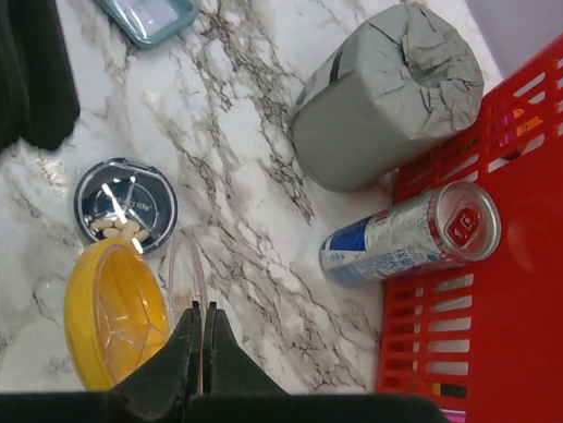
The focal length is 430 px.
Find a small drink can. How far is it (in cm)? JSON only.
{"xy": [444, 228], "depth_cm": 25.8}
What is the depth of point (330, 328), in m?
0.370
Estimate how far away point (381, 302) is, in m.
0.392
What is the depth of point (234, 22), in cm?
39.2
